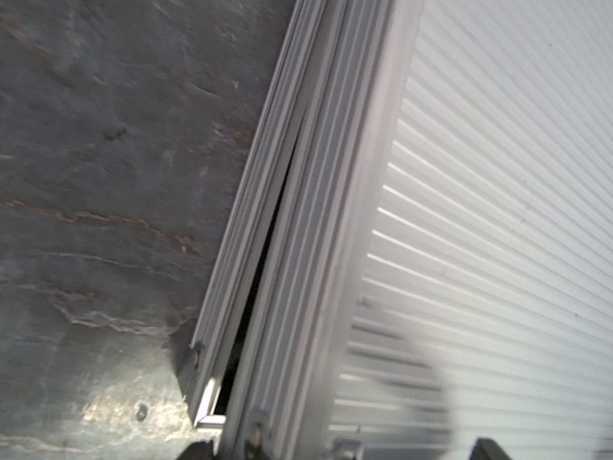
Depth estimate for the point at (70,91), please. It's 12 cm away.
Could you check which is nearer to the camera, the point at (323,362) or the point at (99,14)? The point at (323,362), it seems.
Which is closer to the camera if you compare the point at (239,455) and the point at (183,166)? The point at (239,455) is nearer the lens.
